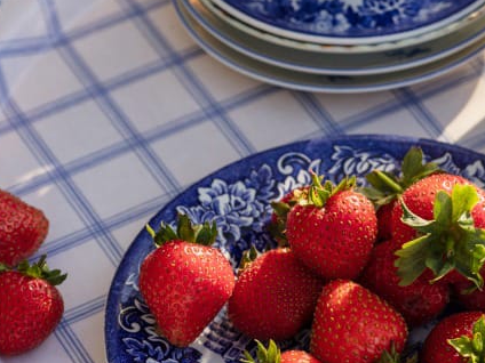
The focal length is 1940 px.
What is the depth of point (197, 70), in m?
0.810
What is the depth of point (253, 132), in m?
0.782
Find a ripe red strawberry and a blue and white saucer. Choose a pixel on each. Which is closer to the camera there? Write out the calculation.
Ripe red strawberry: at (184, 280), depth ≈ 68.0 cm
Blue and white saucer: at (356, 11), depth ≈ 78.6 cm
Comparison: 68.0 < 78.6
Answer: ripe red strawberry
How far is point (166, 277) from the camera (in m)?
0.682
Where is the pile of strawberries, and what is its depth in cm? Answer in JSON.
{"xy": [360, 314], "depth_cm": 66.0}
